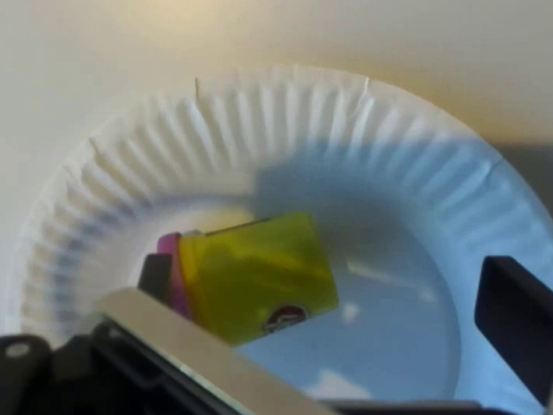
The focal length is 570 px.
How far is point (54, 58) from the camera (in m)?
0.226
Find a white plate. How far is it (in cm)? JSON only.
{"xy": [285, 139], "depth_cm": 21.3}
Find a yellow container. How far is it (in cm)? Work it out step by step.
Location: (253, 265)
Edge pixels: (187, 297), (326, 258)
Apparent span = sqrt((326 - 187)^2 + (297 - 258)^2) = 144 px
Physical span: about 4.8 cm
Depth = focal length * physical span / apparent span = 570 * 4.8 / 144 = 19.0 cm
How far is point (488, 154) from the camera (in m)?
0.193
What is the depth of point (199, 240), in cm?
19.5
